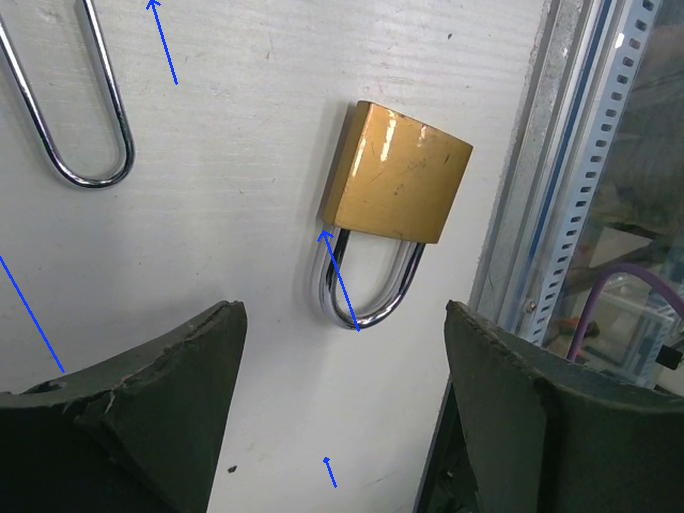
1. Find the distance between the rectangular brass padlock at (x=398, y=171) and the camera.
Around 17.3 centimeters
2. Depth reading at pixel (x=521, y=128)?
Around 24.3 centimeters
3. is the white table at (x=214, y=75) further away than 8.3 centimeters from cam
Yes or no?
Yes
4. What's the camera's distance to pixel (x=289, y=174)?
Around 16.4 centimeters
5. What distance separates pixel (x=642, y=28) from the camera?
Around 27.3 centimeters
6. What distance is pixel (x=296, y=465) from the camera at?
Around 23.2 centimeters
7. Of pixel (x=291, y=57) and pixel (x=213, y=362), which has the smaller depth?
Pixel (x=213, y=362)
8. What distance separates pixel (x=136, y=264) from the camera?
Around 14.4 centimeters
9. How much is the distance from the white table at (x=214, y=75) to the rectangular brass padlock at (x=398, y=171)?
Around 7.8 centimeters
